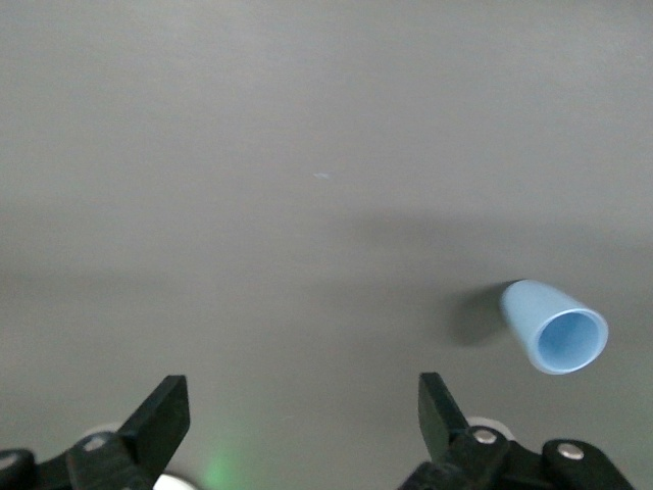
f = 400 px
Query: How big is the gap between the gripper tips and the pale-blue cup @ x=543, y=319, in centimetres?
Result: 35.4 cm.
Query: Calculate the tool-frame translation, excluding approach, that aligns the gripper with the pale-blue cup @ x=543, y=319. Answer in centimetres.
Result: Right: 24.0 cm; down: 3.6 cm.
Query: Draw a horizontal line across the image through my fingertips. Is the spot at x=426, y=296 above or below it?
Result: Above.
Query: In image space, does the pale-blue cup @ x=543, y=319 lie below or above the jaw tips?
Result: Above.
